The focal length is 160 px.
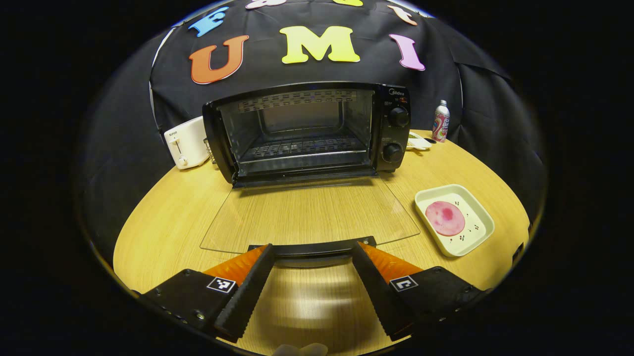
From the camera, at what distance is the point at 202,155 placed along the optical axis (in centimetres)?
37.6

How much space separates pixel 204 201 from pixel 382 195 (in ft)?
1.067

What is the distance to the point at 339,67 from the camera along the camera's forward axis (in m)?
0.456

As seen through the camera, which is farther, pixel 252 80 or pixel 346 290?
pixel 252 80

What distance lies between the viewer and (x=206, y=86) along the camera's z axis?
16.49 inches

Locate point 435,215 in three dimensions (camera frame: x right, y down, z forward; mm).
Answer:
(177, 56, 179)

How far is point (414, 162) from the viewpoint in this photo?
0.999 feet

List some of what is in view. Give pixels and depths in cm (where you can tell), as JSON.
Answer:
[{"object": "pale square dish", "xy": [482, 217]}, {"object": "pink round slice", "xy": [445, 218], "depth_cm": 16.9}, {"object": "white toaster", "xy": [185, 143], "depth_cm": 31.8}, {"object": "wire rack", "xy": [302, 147]}, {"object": "drink bottle", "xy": [441, 121], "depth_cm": 36.3}, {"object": "dark handle", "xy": [312, 246], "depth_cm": 14.8}]

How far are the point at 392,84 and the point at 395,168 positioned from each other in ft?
1.795

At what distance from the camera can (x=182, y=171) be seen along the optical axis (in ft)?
1.207

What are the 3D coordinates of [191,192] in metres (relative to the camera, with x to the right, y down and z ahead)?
(-0.282, 0.026, 0.281)

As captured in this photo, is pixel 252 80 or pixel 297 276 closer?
pixel 297 276

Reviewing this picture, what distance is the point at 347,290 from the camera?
120 millimetres

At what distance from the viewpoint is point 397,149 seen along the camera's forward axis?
22.3 cm

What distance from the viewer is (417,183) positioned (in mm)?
247

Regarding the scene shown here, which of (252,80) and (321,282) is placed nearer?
(321,282)

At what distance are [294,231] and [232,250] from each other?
0.091 m

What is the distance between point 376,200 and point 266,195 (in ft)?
0.584
